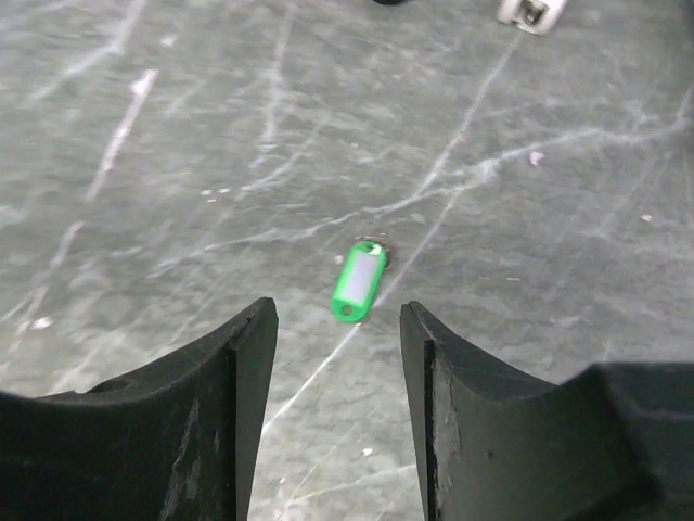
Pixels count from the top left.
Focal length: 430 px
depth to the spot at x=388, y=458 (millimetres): 229
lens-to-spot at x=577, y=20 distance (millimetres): 294
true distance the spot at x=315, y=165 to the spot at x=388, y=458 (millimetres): 176
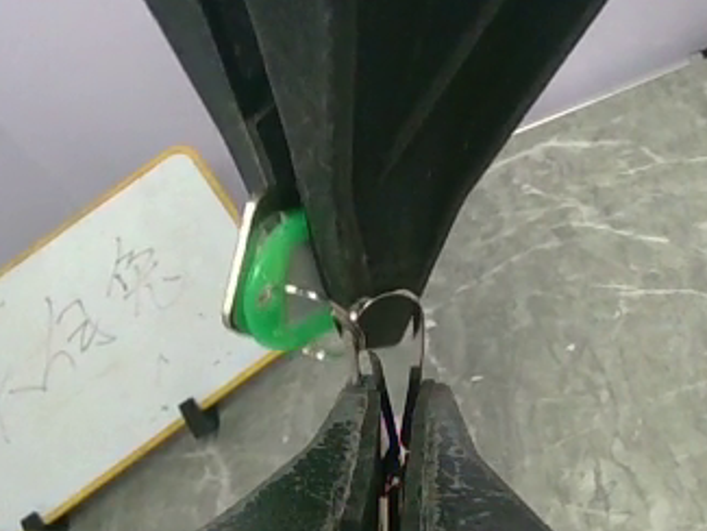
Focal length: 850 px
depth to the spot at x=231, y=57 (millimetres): 114
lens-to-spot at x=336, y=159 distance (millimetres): 112
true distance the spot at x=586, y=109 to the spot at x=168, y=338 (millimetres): 386
